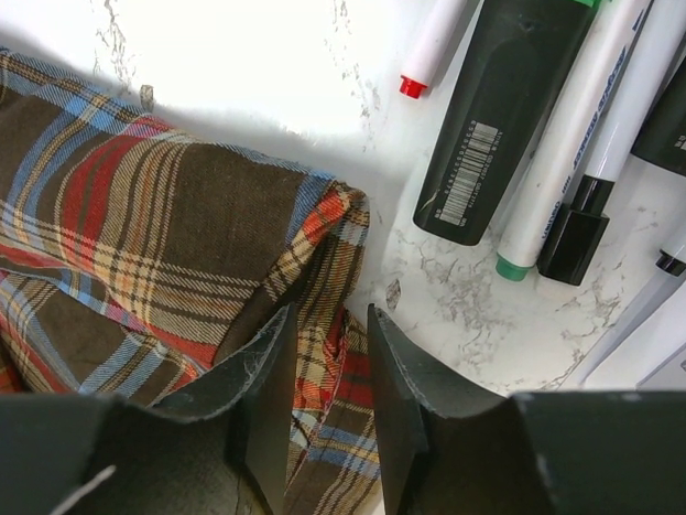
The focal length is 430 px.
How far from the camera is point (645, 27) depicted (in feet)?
0.371

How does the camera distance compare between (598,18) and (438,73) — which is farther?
(438,73)

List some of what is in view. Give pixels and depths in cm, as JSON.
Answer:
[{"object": "black highlighter", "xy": [504, 116], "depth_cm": 12.5}]

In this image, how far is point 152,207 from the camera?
147 mm

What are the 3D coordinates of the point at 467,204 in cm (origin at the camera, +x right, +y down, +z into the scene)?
(4.0, -1.7, 13.7)

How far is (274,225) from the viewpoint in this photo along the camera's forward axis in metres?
0.144

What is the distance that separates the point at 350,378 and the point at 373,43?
11.6cm

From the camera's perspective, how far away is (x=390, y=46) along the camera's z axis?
0.141 m

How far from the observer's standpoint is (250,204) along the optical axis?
0.473 feet

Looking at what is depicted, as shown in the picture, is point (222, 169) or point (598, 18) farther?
point (222, 169)

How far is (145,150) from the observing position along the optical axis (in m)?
0.148

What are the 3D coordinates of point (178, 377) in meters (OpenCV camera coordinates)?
(-0.074, 0.054, 0.193)

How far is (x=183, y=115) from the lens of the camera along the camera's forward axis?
0.568 feet

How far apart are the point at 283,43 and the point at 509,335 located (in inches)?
5.27

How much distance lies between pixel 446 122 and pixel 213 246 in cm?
8.7

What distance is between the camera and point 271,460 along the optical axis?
9.0 cm

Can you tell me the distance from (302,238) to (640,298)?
0.371 ft

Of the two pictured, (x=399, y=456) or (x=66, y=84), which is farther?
(x=66, y=84)
